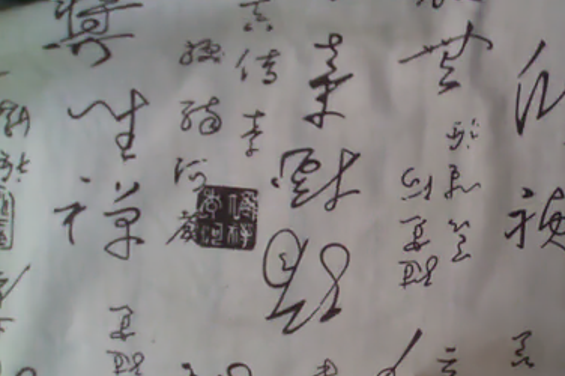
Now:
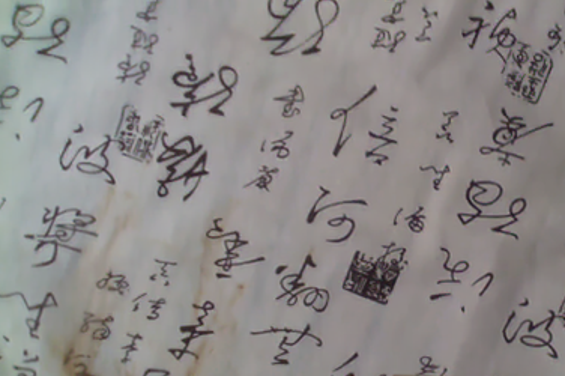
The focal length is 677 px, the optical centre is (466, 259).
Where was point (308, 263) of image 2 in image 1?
out of view
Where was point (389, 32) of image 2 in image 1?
[419, 263]
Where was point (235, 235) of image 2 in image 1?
out of view
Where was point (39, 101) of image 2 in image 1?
out of view
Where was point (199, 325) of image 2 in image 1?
out of view
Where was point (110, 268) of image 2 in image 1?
out of view
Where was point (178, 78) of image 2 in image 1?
out of view
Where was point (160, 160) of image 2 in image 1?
out of view
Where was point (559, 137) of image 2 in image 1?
out of view
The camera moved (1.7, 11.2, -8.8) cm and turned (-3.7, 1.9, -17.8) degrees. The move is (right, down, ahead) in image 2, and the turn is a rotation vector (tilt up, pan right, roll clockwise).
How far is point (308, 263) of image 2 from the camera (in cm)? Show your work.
In image 1: out of view, so can't triangulate
Depth ~ 43.7 cm
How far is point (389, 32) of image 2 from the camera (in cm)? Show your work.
In image 1: (419, 263)
Lens distortion: small
Without the rotation = (419, 263) rotated by (3.7, -1.9, 17.8) degrees = (404, 202)
Shift in y = 202 - 32 = 170 px
Pixels from centre = 202 - 259 = -57 px
Depth = (focal length * move down - pixels from centre * move ahead) / shift = (677 * 11.2 - (-57) * (-8.8)) / 170 = (7582.4 - 501.6) / 170 = 7080.8 / 170 = 41.7 cm
